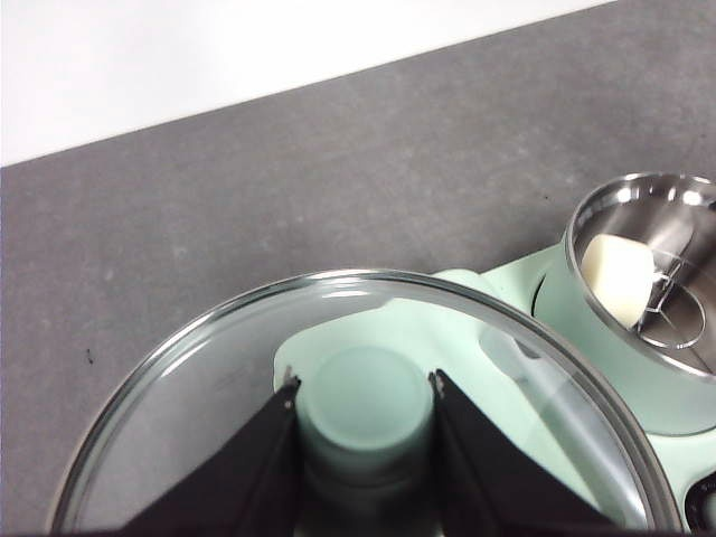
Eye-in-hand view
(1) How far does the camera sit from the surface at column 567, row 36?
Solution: 27.8 inches.
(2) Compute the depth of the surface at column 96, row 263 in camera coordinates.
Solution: 18.9 inches.
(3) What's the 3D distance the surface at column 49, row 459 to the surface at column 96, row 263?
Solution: 7.1 inches.
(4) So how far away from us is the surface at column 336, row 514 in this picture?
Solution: 3.8 inches.
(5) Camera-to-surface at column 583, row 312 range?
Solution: 12.1 inches.
